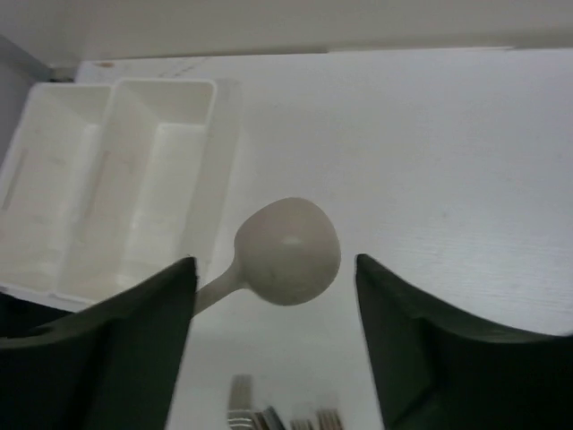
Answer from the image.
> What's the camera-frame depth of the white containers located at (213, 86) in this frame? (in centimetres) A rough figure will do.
40 centimetres
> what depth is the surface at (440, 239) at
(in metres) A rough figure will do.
0.38 metres
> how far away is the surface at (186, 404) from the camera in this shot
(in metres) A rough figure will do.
0.41 metres
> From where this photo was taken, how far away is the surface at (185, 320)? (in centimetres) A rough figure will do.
13 centimetres
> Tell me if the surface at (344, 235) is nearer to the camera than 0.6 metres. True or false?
True
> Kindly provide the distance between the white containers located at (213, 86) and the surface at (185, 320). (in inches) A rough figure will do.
13 inches
